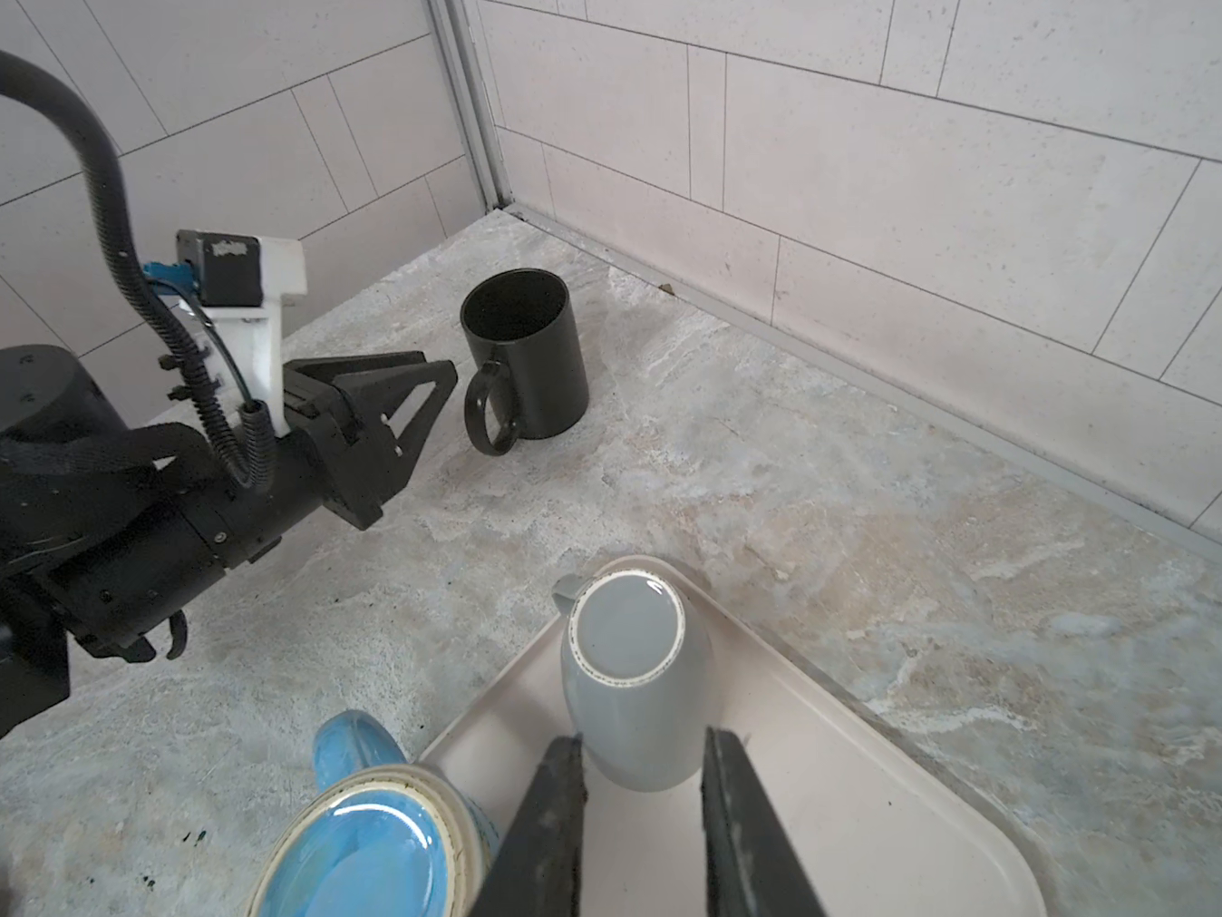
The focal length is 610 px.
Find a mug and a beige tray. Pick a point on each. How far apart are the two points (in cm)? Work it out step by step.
Mug: at (639, 660), depth ≈ 26.1 cm
Beige tray: at (899, 849), depth ≈ 29.4 cm
Difference in the image plane ≈ 15.9 cm
Depth difference = 29.4 − 26.1 = 3.3 cm
Straight-line distance = √(difference in the image plane² + depth difference²) = √(15.9² + 3.3²) = 16.2 cm
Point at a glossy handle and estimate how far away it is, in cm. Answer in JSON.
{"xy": [488, 388], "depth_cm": 41.9}
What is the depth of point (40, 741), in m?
0.370
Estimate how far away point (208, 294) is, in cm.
26.0
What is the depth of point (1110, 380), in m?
0.396
